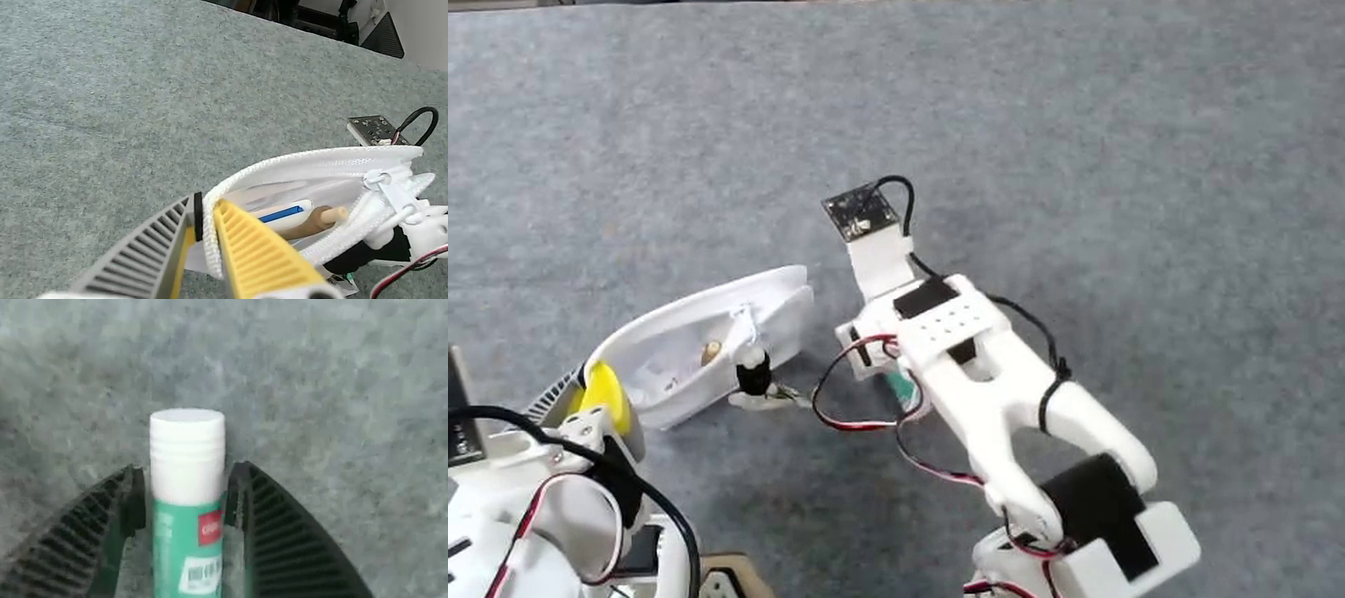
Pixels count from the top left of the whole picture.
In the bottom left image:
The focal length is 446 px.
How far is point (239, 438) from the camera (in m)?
0.128
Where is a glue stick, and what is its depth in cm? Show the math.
Position in the image: (187, 525)
Endpoints: (153, 536), (223, 536)
Apparent span = 223 − 153 = 70 px
True span ≈ 1.9 cm
Distance from the camera = focal length × true span ÷ apparent span = 446 × 1.9 ÷ 70 = 12.1 cm
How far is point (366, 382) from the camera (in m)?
0.122
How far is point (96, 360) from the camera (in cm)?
12.6
